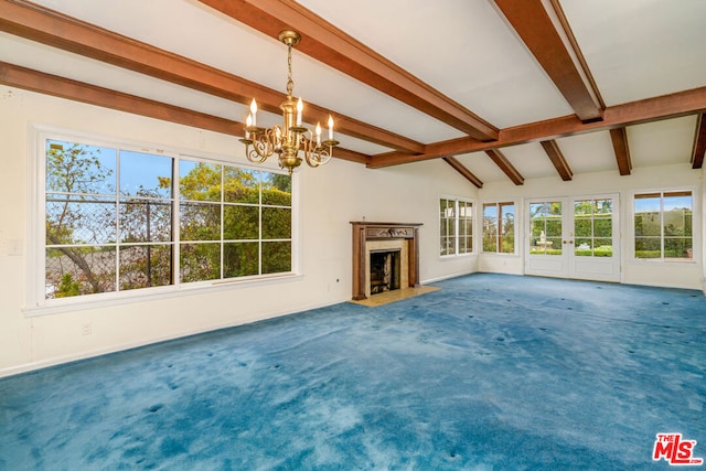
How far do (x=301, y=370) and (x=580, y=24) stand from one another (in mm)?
3483

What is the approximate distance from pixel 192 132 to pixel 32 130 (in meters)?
1.38

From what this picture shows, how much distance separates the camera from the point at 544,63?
8.46 ft

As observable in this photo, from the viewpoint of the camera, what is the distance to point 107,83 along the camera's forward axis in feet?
9.89

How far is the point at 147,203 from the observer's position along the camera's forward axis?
3.59m

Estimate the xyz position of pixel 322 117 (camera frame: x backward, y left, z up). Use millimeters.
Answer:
(-3791, 356, 1384)

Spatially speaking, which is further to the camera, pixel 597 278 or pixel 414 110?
pixel 597 278

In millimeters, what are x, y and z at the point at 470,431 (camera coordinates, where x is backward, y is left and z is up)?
(-1999, -726, -1214)

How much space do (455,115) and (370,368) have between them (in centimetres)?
292

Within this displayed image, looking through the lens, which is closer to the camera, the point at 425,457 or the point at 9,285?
the point at 425,457

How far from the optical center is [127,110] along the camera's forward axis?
3324 mm

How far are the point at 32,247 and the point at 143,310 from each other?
3.59 ft

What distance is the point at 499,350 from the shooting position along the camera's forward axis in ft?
10.8

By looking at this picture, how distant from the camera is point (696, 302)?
522 centimetres

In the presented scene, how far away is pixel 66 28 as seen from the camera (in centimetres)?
215

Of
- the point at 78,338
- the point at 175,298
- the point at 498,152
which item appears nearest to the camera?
the point at 78,338

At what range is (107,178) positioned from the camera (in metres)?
3.34

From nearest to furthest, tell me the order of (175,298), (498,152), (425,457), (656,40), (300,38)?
(425,457)
(300,38)
(656,40)
(175,298)
(498,152)

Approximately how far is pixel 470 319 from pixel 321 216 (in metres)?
2.68

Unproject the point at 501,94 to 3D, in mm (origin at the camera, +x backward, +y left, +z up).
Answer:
(-3490, -1602, 1524)

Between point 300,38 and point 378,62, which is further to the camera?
point 378,62

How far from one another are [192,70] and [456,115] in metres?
2.76

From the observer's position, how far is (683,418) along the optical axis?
6.88 feet
